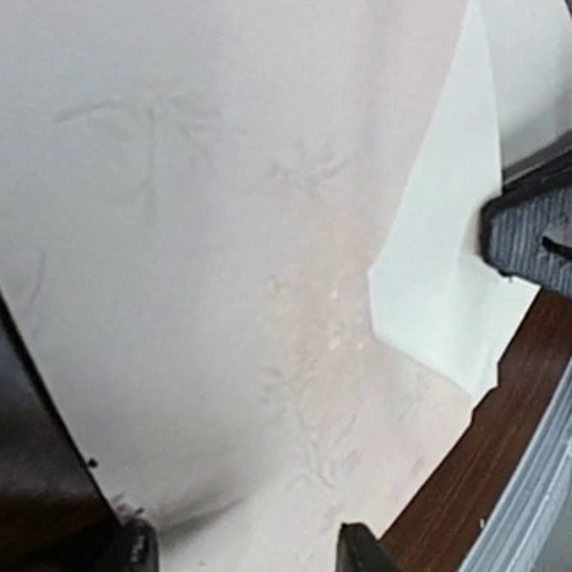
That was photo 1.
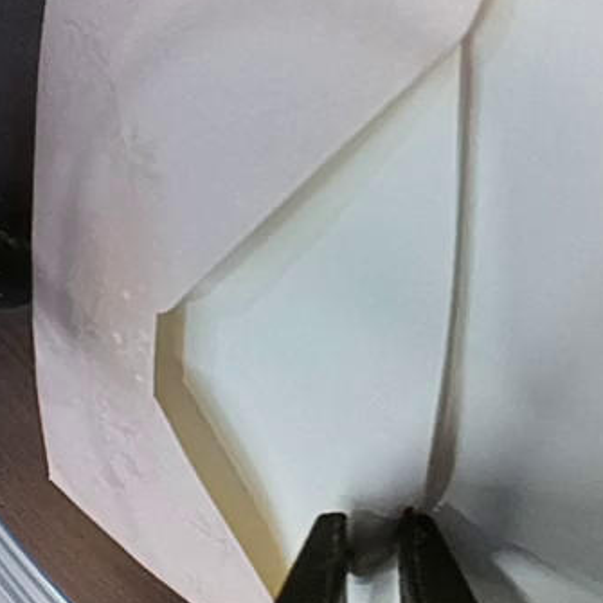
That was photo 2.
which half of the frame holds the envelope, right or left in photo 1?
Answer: left
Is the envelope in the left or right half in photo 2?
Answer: right
